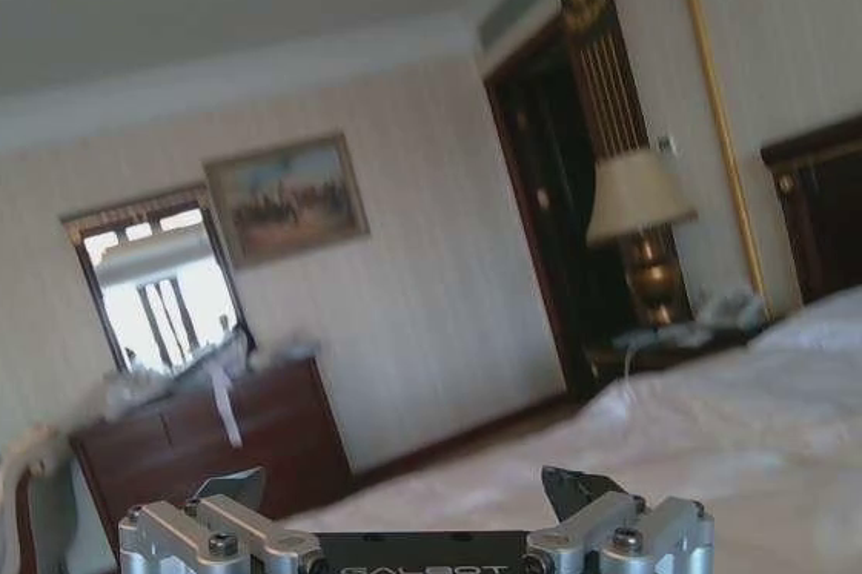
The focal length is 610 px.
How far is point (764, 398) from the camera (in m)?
1.297
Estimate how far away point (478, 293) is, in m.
3.770
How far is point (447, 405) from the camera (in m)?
3.720
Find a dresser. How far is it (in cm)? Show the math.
Pixel: (209, 442)
Edge pixels: (92, 496), (335, 424)
Size in pixels = sqrt((335 - 92)^2 + (496 - 424)^2) = 253 px
True size ≈ 116.0 cm
Distance = focal length * true size / size in pixels = 610 * 116.0 / 253 = 279.7 cm
